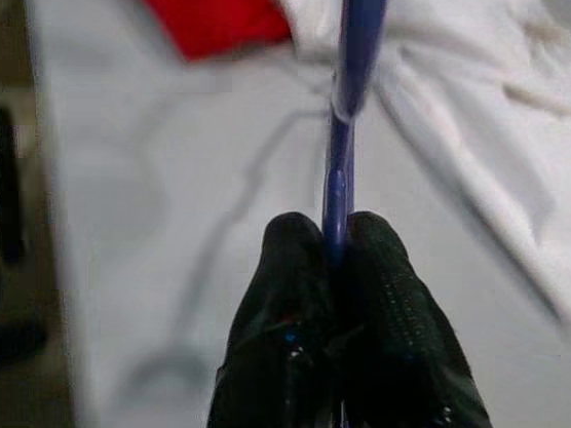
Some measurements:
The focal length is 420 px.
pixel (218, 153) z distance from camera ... 18 cm
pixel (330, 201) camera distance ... 8 cm
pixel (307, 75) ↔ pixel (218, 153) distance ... 8 cm
